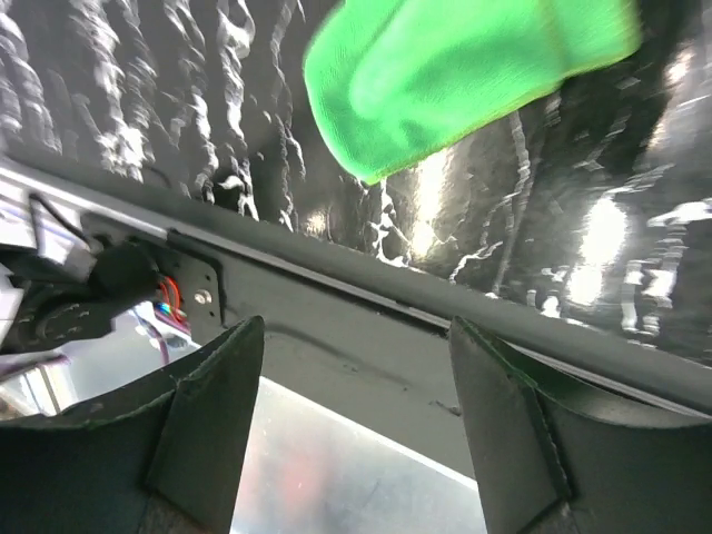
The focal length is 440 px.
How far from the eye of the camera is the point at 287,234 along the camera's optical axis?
345 millimetres

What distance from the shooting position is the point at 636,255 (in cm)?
22.9

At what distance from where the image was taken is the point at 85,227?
473 mm

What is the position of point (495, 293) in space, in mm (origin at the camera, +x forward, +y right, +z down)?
(278, 86, 14)

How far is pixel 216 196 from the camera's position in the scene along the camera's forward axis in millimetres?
366

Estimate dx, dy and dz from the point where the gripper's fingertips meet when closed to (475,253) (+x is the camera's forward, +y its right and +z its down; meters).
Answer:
(0.124, 0.074, -0.031)

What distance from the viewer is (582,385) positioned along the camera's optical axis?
0.088 m

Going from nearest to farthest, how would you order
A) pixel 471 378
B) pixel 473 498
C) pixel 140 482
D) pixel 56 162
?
pixel 140 482
pixel 471 378
pixel 473 498
pixel 56 162

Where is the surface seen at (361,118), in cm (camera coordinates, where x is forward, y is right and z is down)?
(25.7, 0.0, -9.1)

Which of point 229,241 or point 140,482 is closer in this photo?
point 140,482

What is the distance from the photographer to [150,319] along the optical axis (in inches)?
19.37

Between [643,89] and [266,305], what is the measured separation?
0.306 m

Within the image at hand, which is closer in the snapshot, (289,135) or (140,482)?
(140,482)

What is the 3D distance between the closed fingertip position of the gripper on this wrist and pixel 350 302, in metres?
0.189

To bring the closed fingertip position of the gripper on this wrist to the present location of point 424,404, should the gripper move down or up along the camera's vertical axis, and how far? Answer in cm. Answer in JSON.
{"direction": "down", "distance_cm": 8.4}

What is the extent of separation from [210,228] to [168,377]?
31.4 cm

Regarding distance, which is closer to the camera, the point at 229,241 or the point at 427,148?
the point at 427,148

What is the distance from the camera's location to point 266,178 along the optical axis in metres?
0.333

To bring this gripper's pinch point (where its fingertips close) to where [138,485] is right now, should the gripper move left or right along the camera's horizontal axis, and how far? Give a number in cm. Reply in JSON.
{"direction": "left", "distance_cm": 3.2}

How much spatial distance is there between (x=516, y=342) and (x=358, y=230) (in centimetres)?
13.1

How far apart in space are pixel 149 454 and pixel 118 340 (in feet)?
1.836

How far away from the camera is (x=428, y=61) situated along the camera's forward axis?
0.233 m

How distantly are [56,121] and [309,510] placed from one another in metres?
0.491

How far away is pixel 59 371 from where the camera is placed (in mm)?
694

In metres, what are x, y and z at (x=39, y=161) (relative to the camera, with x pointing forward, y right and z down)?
(0.486, -0.362, -0.124)

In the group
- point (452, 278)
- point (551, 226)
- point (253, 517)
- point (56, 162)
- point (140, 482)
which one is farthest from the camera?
point (253, 517)

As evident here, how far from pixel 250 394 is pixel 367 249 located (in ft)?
0.637
